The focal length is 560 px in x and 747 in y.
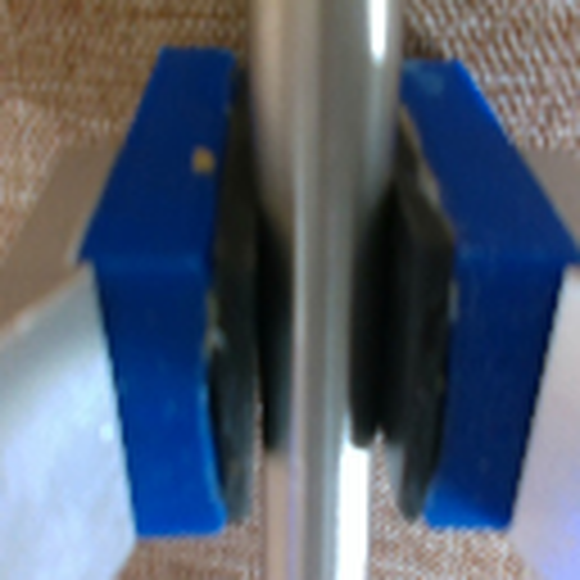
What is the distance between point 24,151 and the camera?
13.6cm

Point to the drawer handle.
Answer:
(319, 138)

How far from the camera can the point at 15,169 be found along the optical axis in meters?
0.138

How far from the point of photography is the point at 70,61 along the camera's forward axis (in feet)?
0.423

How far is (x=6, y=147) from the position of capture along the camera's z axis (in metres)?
0.137

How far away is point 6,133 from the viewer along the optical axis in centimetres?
13.6

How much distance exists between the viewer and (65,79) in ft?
0.427

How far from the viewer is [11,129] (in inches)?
5.34

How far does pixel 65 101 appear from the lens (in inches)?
5.16
